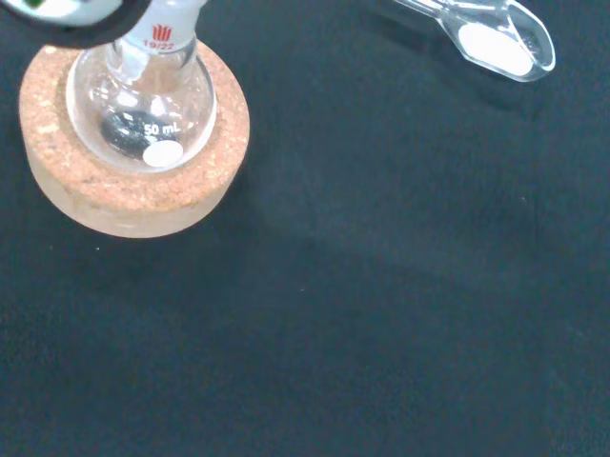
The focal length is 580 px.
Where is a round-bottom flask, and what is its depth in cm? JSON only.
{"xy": [140, 95], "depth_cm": 18.6}
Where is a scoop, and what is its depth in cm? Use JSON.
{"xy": [498, 35], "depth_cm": 31.3}
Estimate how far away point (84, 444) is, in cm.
19.3
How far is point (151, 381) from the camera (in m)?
0.206
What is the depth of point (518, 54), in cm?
31.8
